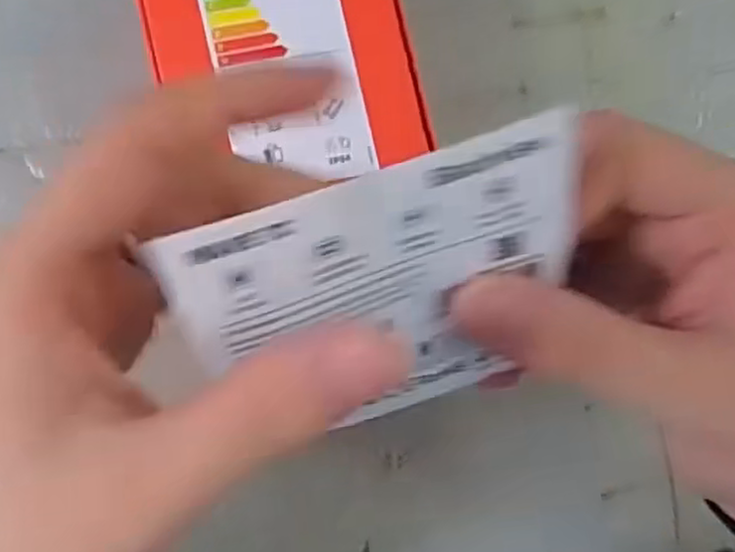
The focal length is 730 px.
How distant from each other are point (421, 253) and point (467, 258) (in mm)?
12

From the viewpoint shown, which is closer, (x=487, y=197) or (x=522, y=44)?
(x=487, y=197)

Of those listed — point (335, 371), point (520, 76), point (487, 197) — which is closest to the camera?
point (335, 371)

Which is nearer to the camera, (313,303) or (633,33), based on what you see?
(313,303)

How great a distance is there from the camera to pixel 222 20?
252 millimetres

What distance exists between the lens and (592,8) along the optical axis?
1.111 ft

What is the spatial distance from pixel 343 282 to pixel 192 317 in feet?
0.099

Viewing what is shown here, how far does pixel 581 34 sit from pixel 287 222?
253 millimetres

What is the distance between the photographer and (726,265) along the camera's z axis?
169mm

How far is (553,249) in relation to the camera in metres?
0.164

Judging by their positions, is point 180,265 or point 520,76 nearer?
point 180,265

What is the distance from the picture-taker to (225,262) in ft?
0.442

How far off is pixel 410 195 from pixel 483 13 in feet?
0.723

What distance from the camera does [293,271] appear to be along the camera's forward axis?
0.141 meters

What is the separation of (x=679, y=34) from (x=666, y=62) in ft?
0.047

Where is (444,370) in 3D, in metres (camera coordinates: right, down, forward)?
(0.019, 0.023, 0.177)

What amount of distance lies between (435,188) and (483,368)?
6.0 centimetres

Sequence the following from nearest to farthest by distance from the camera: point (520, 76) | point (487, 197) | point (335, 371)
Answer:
point (335, 371) < point (487, 197) < point (520, 76)

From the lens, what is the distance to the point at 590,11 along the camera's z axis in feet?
1.110

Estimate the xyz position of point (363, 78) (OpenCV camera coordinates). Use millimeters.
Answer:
(-2, -70, 258)

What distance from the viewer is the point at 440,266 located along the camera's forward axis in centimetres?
15.6

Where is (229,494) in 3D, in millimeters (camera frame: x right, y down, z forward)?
(-56, 89, 297)

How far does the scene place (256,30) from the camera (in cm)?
25.4
